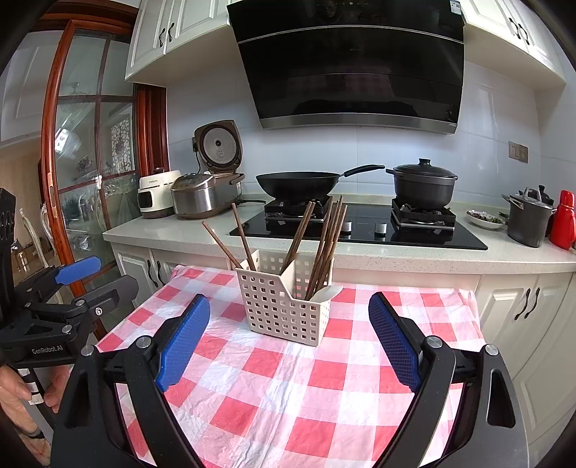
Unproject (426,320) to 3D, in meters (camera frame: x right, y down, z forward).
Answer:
(0.289, 0.173, 0.384)

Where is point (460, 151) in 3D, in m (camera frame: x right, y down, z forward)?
(0.834, -0.421, 0.780)

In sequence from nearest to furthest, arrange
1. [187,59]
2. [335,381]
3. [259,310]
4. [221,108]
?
[335,381]
[259,310]
[187,59]
[221,108]

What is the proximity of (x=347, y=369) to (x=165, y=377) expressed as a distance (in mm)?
326

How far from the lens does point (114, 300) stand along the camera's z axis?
110 mm

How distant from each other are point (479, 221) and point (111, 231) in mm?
1634

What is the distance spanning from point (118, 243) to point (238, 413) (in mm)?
973

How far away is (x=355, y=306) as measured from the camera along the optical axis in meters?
0.463

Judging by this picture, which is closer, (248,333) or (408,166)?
(248,333)

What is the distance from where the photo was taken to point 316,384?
28.7 centimetres

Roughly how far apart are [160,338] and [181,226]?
0.822m

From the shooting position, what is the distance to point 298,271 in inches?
15.95

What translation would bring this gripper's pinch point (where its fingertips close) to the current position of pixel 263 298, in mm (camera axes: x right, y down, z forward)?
(-44, 63, 233)

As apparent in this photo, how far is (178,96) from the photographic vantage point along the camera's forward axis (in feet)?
3.515

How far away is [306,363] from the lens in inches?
12.99

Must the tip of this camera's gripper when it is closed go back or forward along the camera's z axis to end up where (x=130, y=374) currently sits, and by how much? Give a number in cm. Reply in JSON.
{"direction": "back", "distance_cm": 7.6}

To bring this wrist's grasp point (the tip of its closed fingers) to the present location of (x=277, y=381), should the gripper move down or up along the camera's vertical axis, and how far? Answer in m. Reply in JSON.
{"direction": "down", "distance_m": 0.187}

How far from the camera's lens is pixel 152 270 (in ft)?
2.554

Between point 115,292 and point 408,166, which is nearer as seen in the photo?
point 115,292

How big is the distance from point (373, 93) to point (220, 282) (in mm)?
876

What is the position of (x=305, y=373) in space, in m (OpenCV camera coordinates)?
(0.026, 0.217, 0.309)

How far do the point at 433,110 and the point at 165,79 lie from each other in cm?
143.5

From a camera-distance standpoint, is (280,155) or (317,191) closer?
(317,191)

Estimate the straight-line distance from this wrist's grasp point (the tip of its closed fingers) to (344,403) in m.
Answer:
0.247

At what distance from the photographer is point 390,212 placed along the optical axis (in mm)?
803

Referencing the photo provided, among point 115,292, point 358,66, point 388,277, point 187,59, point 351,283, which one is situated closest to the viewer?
point 115,292

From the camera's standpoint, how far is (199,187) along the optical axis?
81.4cm
